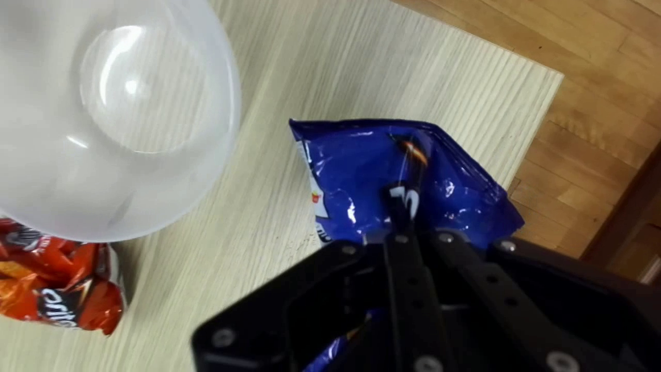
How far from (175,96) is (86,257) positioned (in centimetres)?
14.9

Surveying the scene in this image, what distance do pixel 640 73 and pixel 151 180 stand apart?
1262 millimetres

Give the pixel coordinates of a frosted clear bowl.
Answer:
(175, 201)

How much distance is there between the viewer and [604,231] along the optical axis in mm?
1131

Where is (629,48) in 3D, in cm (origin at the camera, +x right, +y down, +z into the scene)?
(79.9, -37.2, 102.2)

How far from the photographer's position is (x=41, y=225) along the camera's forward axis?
9.99 inches

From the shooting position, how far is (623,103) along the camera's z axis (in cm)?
105.8

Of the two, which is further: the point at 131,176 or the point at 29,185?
the point at 131,176

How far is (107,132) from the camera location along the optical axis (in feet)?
1.067

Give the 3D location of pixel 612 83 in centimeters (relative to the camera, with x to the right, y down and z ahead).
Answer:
(77.0, -28.2, 104.6)

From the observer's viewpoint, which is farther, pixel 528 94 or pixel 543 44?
pixel 543 44

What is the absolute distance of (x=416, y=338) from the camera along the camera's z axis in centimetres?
7.7

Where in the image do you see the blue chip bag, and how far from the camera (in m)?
[351, 165], 0.153 m

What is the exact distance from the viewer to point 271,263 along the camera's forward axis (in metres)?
0.354

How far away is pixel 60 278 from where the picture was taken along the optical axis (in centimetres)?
29.7

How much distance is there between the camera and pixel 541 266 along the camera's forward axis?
111 millimetres

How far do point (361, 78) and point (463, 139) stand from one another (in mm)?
103

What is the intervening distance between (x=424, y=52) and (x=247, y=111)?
0.155 meters

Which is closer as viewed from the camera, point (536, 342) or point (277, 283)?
point (536, 342)
